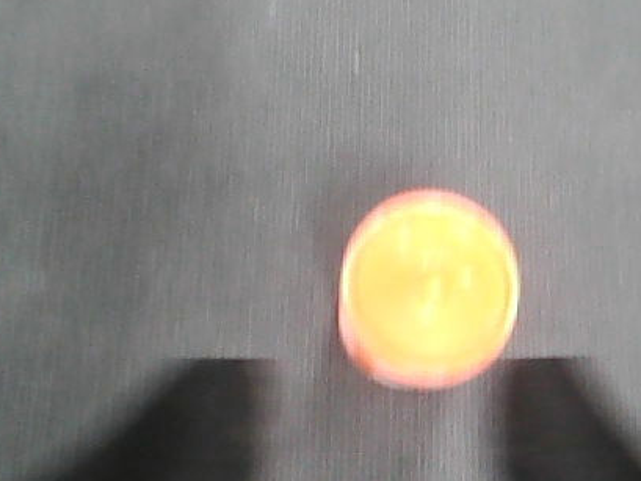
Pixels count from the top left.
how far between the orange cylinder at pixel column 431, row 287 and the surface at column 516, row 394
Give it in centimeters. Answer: about 8.2 cm
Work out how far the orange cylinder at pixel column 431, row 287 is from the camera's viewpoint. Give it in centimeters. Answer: about 18.9 cm
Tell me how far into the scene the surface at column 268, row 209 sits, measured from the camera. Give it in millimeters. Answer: about 273 mm
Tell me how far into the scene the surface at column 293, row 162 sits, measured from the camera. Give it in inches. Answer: about 10.8 in
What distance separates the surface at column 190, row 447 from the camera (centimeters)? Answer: about 9.6 cm
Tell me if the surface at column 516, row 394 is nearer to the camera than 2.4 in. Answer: no
